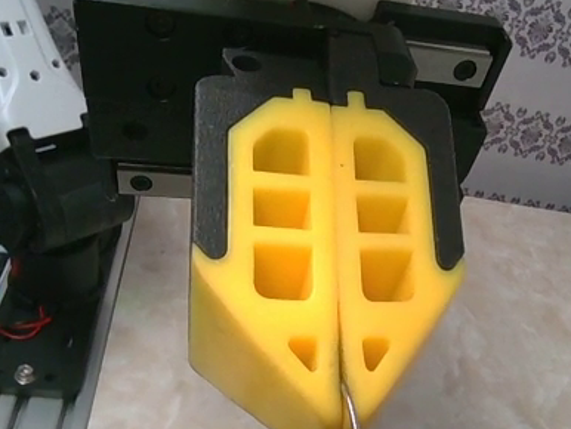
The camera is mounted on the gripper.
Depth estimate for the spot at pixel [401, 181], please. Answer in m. 0.114 meters, roughly.
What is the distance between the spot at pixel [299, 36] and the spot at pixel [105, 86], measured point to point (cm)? I'd say 4.4 centimeters.
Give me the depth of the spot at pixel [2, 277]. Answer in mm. The depth is 474 millimeters.
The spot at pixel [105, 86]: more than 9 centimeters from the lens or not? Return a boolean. True
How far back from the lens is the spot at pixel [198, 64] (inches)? Estimated at 5.2 inches.
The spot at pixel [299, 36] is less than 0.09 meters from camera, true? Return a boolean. False
